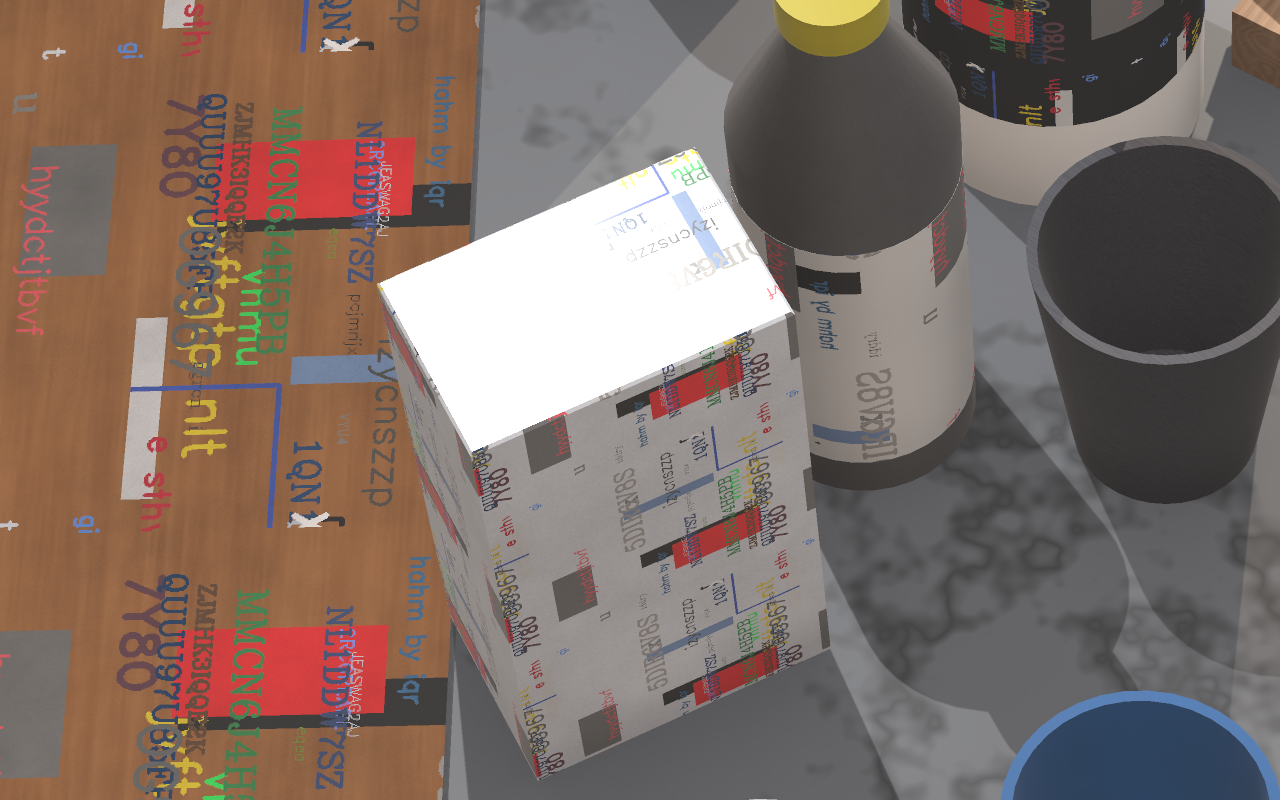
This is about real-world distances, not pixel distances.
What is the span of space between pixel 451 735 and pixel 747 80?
20.9 centimetres

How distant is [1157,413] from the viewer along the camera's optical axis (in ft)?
4.698

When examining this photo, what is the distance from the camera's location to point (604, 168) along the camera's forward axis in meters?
1.564

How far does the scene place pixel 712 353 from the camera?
1.325m

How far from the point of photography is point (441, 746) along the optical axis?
2205mm

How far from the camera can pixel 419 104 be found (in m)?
2.389

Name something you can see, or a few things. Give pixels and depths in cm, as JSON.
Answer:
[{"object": "bottle", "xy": [861, 233], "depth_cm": 138.9}]

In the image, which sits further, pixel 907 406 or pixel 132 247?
pixel 132 247

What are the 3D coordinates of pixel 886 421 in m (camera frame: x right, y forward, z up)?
(0.069, 1.466, -0.006)

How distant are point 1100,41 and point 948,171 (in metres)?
0.106

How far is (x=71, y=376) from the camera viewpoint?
232.3 centimetres

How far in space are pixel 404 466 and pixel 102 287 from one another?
0.172 metres

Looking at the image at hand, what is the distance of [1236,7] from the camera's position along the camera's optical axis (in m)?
1.544

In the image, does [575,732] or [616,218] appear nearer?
[616,218]

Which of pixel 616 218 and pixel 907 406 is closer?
pixel 616 218

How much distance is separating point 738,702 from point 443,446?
0.500 feet

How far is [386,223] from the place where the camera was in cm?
235.4

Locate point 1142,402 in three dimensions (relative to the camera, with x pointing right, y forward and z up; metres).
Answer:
(0.136, 1.427, -0.001)
